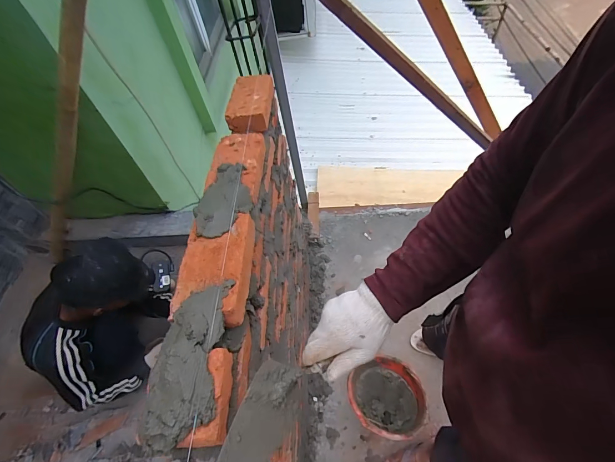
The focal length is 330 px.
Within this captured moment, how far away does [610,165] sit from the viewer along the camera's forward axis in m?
0.171

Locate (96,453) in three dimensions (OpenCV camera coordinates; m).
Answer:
(-0.744, 0.785, 1.152)

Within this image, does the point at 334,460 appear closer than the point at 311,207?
Yes

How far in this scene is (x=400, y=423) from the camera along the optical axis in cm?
103.7

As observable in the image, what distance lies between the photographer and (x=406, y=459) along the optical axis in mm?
1033

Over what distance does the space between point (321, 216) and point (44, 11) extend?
122.8cm

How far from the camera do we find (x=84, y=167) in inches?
51.84

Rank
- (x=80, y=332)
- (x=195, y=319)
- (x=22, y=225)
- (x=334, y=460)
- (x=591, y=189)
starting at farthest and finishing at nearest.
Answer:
(x=22, y=225) > (x=334, y=460) > (x=80, y=332) > (x=195, y=319) > (x=591, y=189)

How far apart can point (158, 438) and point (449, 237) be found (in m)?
0.419

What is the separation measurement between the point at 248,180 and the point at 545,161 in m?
0.513

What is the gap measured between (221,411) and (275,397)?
0.069 metres

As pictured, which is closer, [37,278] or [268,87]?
[268,87]

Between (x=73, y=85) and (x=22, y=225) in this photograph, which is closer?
(x=73, y=85)

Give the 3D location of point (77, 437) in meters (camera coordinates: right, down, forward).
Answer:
(-0.837, 0.754, 1.190)

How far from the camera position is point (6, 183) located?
4.581 feet

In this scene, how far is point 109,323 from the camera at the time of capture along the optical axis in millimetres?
1058

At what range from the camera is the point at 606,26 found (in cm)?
19.2

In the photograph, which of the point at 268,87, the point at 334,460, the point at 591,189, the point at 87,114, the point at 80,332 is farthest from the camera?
the point at 87,114

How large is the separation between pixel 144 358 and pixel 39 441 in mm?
517

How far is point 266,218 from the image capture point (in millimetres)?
726

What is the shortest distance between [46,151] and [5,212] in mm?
374

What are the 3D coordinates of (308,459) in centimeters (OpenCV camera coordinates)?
(0.3, 75.6, 107.9)
